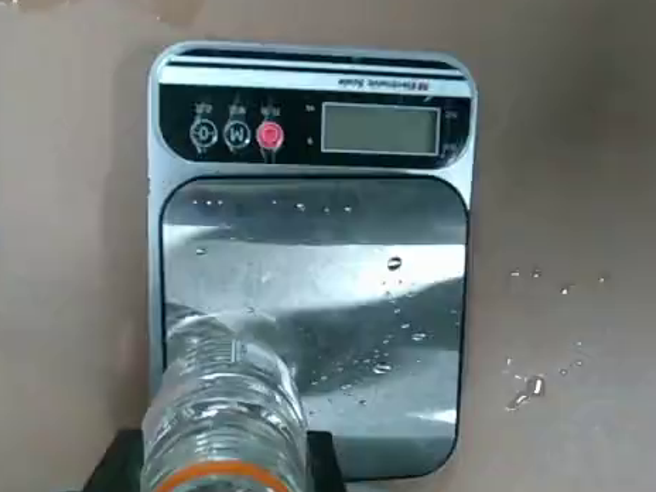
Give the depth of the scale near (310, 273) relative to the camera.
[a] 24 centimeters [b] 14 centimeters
a
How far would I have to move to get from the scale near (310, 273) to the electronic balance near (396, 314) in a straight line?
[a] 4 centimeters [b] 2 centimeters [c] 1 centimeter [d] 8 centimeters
a
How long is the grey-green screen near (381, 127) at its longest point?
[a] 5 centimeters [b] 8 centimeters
a
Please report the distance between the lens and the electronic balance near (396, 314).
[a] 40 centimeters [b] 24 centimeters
b
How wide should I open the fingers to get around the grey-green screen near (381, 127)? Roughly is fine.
2 centimeters
